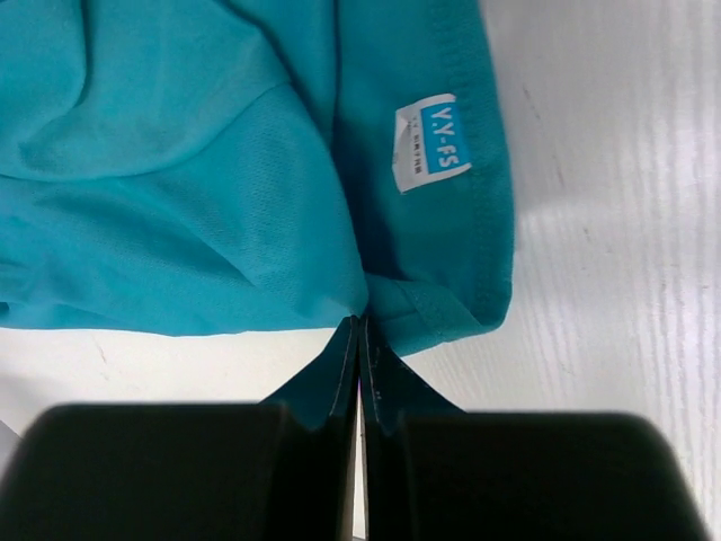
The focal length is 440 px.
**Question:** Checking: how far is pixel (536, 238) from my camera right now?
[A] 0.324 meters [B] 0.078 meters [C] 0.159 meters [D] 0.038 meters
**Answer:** [C]

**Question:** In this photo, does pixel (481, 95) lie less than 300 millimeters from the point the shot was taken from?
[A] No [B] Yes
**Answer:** [B]

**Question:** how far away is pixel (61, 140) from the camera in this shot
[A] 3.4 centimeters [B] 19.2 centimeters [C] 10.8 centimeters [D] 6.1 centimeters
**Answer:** [B]

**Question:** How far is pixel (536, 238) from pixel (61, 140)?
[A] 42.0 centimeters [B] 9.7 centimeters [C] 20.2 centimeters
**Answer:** [C]

